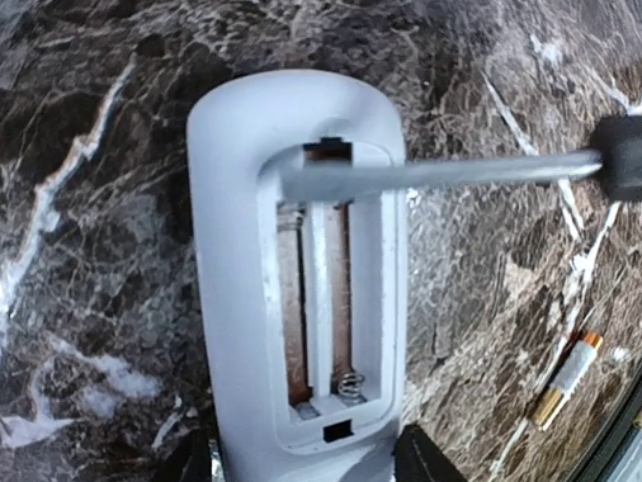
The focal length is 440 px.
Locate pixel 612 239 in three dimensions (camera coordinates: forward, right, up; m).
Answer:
(0.154, 0.121, -0.001)

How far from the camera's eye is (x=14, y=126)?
7.2cm

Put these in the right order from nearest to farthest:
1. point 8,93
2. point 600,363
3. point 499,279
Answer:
point 8,93 < point 499,279 < point 600,363

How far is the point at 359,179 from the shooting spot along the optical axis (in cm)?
8.0

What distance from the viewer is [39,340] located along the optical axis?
8.0 centimetres

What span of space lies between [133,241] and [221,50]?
4.5 cm

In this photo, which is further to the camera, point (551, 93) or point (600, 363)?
point (600, 363)

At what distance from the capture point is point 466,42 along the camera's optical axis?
112mm

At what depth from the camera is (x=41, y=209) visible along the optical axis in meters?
0.077

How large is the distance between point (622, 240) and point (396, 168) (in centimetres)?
14.1

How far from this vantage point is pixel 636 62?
15.4cm

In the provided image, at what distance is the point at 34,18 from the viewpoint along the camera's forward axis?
0.069m

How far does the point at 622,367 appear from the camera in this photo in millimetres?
176

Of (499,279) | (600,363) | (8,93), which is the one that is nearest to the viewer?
(8,93)

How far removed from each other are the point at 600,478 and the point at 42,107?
0.297m

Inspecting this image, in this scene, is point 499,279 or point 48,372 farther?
point 499,279

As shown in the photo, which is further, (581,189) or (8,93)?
(581,189)

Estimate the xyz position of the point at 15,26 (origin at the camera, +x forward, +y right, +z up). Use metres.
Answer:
(0.068, -0.064, 0.045)

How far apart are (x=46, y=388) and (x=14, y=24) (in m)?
0.081

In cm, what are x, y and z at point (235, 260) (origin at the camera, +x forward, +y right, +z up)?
(7.7, -1.5, -0.4)

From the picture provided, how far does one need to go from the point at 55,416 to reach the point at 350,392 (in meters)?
0.068

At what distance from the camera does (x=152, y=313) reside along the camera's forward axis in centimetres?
8.9

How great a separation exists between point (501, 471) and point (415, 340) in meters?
0.083
